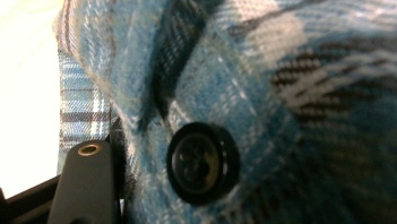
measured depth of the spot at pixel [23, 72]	145 millimetres
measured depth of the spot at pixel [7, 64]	146 millimetres
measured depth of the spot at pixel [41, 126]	139 millimetres
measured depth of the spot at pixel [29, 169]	135 millimetres
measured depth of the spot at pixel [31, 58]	146 millimetres
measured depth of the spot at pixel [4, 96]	143 millimetres
